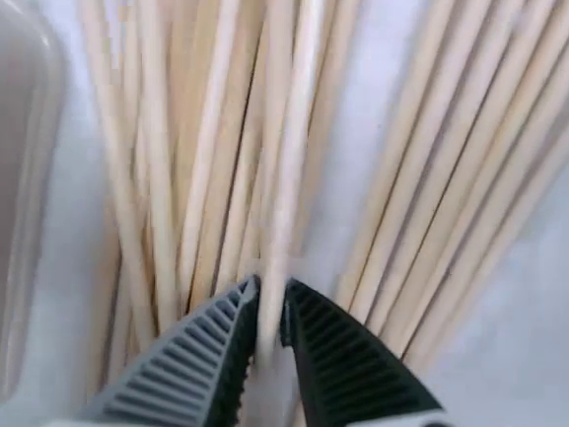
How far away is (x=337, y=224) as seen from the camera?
131 millimetres

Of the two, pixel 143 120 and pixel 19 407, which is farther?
pixel 19 407

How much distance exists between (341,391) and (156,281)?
0.067 meters

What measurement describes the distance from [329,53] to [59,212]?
88 millimetres

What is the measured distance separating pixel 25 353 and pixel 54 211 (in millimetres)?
58

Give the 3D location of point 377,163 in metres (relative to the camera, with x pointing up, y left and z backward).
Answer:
(0.014, -0.025, -0.123)

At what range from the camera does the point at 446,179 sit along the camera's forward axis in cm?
12.1

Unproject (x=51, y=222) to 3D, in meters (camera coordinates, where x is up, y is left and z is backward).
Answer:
(-0.003, 0.069, -0.132)

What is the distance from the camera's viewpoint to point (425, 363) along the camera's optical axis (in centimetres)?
14.3

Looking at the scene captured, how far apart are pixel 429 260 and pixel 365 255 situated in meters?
0.018

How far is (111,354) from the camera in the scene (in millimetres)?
150

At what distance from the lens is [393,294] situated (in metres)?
0.135

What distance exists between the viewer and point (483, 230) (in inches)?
4.90

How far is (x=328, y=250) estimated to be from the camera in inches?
5.28

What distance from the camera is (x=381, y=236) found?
0.416ft

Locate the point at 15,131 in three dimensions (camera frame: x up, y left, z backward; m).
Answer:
(0.021, 0.071, -0.117)

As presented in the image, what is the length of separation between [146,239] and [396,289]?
7.5cm

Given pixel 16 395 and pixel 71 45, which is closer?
pixel 71 45

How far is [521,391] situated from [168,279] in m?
0.117

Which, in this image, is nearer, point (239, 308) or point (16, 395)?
point (239, 308)

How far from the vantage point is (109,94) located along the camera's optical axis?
4.55 inches
